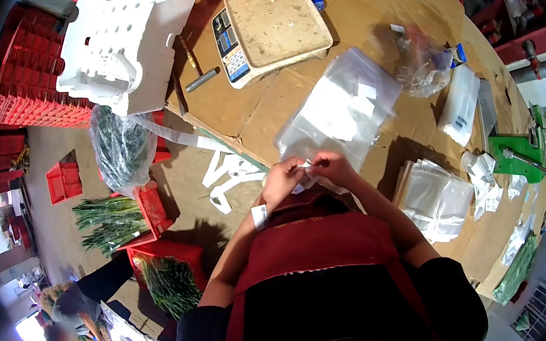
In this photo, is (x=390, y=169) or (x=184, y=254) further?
(x=184, y=254)

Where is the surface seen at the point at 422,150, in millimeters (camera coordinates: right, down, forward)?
(461, -57, 511)

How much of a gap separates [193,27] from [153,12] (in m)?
0.23

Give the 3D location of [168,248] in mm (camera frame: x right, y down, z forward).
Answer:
(-838, 631, 1399)

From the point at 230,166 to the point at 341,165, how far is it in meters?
1.12

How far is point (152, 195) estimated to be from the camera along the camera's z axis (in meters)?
1.39

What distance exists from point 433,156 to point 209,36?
2.653 feet

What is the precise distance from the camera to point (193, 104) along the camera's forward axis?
530 millimetres

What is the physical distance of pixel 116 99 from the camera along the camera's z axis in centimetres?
42.7

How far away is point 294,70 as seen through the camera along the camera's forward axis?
502 millimetres

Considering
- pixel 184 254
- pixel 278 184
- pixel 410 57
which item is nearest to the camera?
pixel 278 184

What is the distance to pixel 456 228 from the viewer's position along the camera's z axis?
0.48 metres

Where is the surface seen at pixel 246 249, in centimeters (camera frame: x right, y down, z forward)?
(-4.8, 14.1, 34.4)

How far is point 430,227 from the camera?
1.552 ft

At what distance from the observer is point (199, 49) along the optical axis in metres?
0.52

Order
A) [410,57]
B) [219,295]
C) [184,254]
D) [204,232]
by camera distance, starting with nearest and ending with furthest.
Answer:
[219,295], [410,57], [184,254], [204,232]

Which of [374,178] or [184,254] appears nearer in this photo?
[374,178]

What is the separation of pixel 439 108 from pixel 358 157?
371mm

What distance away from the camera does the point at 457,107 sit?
445 mm

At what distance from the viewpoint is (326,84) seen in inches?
18.09

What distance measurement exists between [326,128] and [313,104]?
6.9 cm

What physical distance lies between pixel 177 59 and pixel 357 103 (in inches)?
20.96
